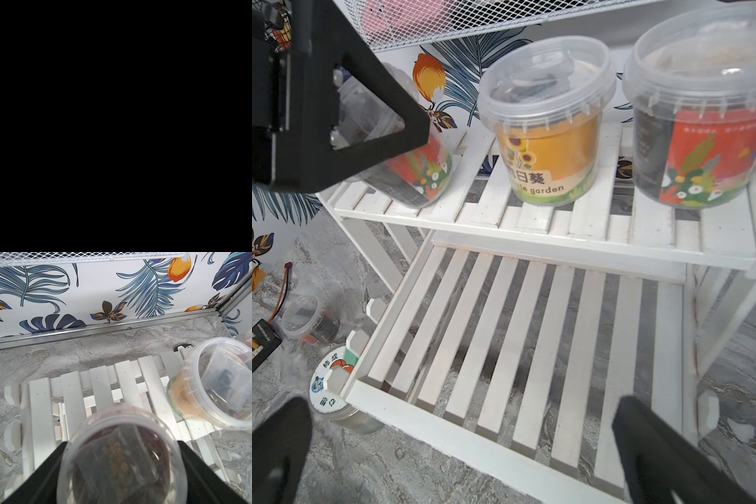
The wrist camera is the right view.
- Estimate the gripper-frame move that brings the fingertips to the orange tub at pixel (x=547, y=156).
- Right by 4.1 cm; up by 4.9 cm; forward by 10.3 cm
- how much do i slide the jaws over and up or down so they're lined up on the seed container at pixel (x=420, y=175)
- Left by 3.2 cm; up by 2.8 cm
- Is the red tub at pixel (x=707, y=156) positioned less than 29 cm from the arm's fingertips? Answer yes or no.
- Yes
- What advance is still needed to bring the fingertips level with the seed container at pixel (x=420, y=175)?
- 14.2 cm
